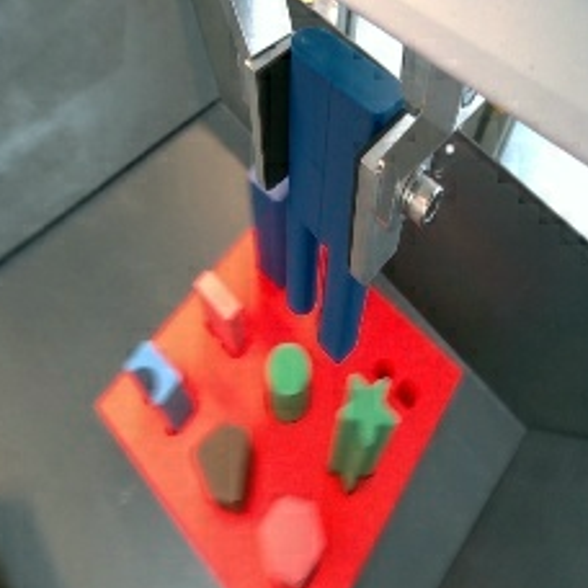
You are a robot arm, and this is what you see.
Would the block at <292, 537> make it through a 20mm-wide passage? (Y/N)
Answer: N
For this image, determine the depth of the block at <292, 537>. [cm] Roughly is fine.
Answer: 21cm
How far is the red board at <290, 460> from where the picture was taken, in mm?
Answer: 329mm
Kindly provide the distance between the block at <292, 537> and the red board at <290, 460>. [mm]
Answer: 114mm
